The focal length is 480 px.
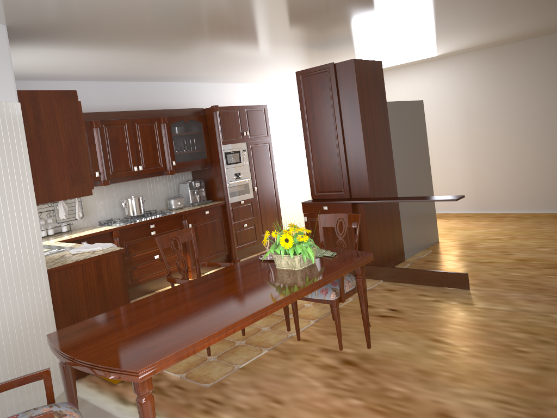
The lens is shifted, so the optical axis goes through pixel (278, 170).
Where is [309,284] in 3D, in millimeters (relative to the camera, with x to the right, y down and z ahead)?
(150, 556, 2348)

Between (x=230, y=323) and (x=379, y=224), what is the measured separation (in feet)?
10.5

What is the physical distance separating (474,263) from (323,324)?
1971 mm

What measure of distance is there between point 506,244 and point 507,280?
1282mm

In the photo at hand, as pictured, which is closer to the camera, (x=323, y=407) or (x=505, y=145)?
(x=323, y=407)

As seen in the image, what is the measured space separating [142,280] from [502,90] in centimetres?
559

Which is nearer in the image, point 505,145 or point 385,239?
point 385,239

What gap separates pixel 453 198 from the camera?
13.4 feet

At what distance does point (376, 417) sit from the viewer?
8.13 feet

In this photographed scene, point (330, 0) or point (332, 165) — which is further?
point (332, 165)

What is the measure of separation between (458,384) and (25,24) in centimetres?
345

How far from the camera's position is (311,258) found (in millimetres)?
2578

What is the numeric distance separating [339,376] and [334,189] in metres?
2.39

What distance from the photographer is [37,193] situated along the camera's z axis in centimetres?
327

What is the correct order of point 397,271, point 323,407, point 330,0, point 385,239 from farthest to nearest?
point 385,239
point 397,271
point 330,0
point 323,407

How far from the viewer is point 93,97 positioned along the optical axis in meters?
5.54

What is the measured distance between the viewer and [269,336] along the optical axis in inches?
145

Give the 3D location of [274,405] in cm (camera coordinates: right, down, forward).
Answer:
(-2, 133, 272)

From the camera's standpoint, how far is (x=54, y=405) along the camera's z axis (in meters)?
1.80

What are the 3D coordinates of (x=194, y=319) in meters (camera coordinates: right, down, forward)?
(-0.36, 0.64, 2.06)

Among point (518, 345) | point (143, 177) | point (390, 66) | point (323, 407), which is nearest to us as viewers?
point (323, 407)

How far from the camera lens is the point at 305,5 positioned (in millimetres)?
3576

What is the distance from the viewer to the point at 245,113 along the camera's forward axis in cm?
655
